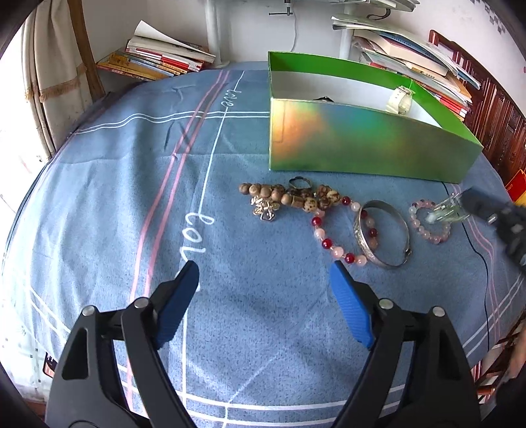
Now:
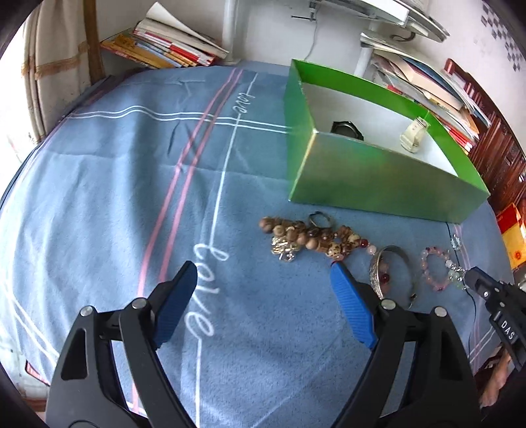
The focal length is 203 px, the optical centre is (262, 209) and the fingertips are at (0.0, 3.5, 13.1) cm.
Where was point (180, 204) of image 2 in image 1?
[175, 185]
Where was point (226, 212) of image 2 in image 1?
[213, 186]
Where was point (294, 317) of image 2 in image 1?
[276, 272]
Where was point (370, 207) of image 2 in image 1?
[353, 169]
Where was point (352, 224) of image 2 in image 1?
[333, 184]
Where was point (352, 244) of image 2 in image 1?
[330, 198]
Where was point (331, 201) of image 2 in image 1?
[311, 167]
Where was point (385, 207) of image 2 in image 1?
[370, 168]
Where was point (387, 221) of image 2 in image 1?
[372, 180]
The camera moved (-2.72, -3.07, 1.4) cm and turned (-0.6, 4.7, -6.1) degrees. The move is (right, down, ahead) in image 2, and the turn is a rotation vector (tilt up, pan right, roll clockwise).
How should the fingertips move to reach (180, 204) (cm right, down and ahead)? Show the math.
Same point in image 1: (175, 185)
Lens distortion: too large to triangulate
Depth by eye ≈ 15.8 cm
Right of the camera ≈ -6.8 cm
Down from the camera ≈ -0.3 cm
Offset = (right, down, depth) − fingertips = (-6.8, -0.3, 15.8) − (0.0, 3.5, 13.1) = (-6.8, -3.8, 2.7) cm
Would the fingertips close on that exact spot? no
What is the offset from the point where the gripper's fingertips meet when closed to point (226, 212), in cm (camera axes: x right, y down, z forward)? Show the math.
Same point in image 1: (213, 186)
Lens distortion: small
With the camera's turn undone = (213, 186) rotated by (0.6, -4.7, 6.1) degrees = (198, 177)
Disparity in y = 177 − 212 = -35 px
Pixels from centre = 177 − 209 = -32 px
Depth = (focal length × move down − pixels from centre × move ahead) ÷ disparity = (203 × (-3.07) − (-32) × 1.4) ÷ (-35) = (-623.21 − (-44.8)) ÷ (-35) = -578.41 ÷ (-35) = 16.5 cm
Right of the camera = (x − centre x) × depth ÷ focal length = (226 − 262) × 16.5 ÷ 203 = -2.9 cm
Down from the camera = (y − centre y) × depth ÷ focal length = (212 − 209) × 16.5 ÷ 203 = 0.2 cm
Offset = (right, down, depth) − fingertips = (-2.9, 0.2, 16.5) − (0.0, 3.5, 13.1) = (-2.9, -3.3, 3.4) cm
Would the fingertips close on that exact spot? no
